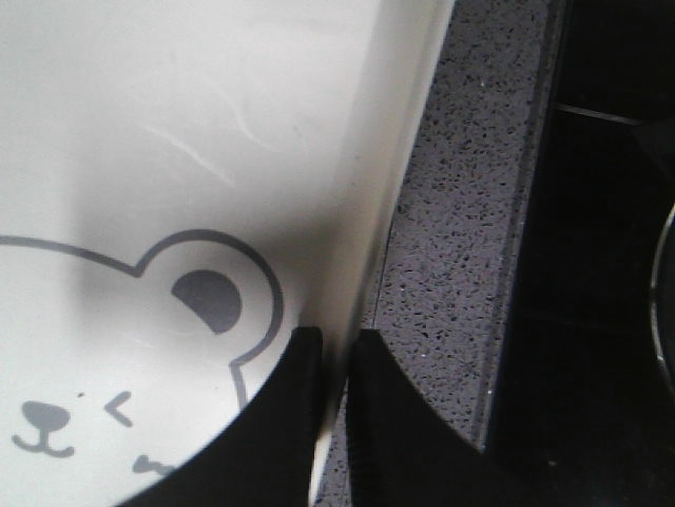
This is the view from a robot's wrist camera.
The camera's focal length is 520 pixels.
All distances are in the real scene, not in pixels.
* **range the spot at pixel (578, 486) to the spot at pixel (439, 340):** 9.0 cm.
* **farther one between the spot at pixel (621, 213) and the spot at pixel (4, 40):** The spot at pixel (621, 213).
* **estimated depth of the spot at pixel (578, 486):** 23.9 cm.
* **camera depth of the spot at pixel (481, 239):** 24.2 cm.
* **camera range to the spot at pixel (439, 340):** 24.1 cm.
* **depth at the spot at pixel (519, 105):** 24.4 cm.
